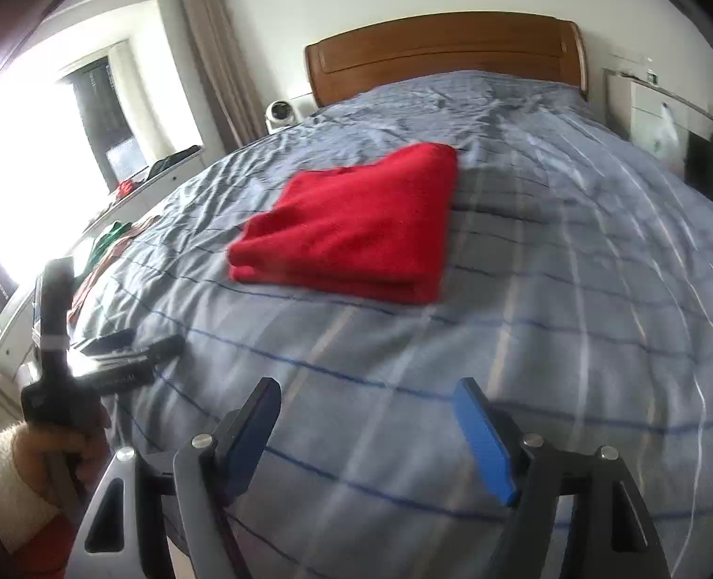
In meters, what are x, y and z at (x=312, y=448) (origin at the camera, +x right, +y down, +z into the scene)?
(-0.022, 0.078, 0.125)

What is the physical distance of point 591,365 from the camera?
11.2cm

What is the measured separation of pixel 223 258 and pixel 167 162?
90.75 inches

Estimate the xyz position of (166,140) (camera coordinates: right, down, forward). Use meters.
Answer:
(-1.868, -1.488, 2.090)

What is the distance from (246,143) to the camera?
214.4 centimetres

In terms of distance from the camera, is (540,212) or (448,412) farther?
(540,212)

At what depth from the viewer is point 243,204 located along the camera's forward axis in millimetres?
437

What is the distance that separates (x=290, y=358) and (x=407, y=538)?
0.392 feet

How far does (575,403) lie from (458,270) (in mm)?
121

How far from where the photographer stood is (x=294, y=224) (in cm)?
25.4

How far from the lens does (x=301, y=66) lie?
1.718m

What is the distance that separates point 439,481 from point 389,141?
60.4 cm

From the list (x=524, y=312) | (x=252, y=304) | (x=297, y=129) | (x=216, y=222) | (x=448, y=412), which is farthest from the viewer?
(x=297, y=129)

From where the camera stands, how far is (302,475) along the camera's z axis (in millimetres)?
117

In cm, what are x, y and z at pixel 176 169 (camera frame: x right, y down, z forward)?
(-142.2, -96.4, 180.5)

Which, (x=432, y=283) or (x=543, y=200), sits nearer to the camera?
(x=432, y=283)

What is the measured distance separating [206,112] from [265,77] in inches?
22.86

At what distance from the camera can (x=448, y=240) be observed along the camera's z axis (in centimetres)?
22.7

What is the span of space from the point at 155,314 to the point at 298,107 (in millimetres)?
2338

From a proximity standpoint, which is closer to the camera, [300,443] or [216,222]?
[300,443]

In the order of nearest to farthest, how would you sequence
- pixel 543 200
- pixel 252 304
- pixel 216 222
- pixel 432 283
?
1. pixel 432 283
2. pixel 252 304
3. pixel 543 200
4. pixel 216 222

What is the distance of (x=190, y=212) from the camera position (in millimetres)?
523

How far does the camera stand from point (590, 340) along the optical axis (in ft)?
0.402
